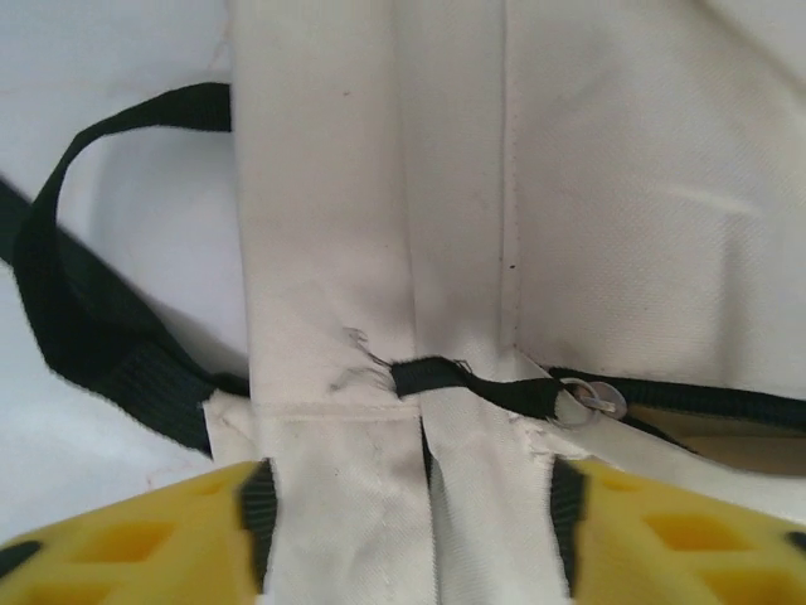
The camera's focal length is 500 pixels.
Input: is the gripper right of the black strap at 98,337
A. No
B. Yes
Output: B.
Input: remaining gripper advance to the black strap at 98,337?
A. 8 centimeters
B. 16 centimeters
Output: A.
